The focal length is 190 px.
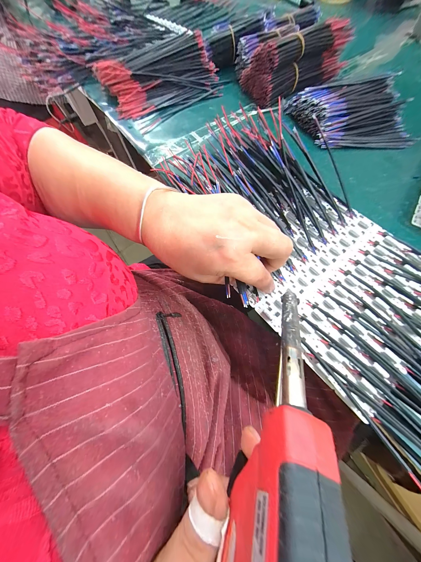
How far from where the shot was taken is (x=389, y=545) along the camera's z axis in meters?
0.548

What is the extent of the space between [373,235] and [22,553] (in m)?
0.365

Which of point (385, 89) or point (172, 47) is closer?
point (385, 89)

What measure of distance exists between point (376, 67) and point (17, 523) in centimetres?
78.7

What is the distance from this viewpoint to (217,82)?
37.4 centimetres

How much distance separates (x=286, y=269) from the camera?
0.739ft

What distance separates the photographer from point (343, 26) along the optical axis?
0.334 m

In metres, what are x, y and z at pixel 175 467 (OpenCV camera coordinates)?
(-0.027, 0.141, 0.140)

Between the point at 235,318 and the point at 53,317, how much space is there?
0.792ft

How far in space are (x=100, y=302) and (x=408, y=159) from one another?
46.6 centimetres

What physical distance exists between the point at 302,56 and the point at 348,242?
361 mm

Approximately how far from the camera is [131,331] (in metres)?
0.156

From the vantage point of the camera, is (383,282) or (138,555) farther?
(383,282)

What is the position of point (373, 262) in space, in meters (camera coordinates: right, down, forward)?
(0.194, -0.022, 0.221)

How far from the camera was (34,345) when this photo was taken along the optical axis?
0.094 metres

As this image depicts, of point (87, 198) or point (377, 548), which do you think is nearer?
point (87, 198)

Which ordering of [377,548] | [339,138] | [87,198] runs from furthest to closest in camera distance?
[377,548], [339,138], [87,198]

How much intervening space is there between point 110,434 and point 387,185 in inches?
16.57

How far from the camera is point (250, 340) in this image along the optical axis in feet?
0.965

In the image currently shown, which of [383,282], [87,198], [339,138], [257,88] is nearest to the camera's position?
[87,198]

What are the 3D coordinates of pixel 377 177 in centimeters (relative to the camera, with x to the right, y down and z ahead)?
(24.9, -15.4, 27.6)

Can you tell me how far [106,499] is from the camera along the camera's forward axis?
0.302 feet

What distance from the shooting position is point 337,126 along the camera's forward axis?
0.294 metres
